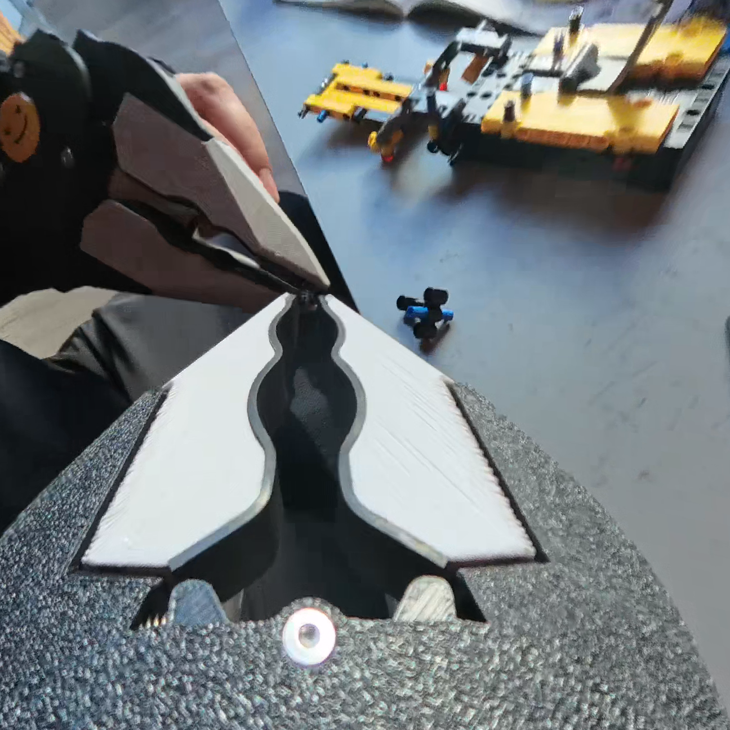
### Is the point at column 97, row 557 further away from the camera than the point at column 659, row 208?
no

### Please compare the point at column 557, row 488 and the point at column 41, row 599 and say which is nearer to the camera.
the point at column 41, row 599

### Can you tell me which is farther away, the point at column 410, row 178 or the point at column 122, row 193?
the point at column 410, row 178

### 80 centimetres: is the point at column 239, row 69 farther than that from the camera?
yes

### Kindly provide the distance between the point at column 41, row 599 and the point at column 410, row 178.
25.8 centimetres

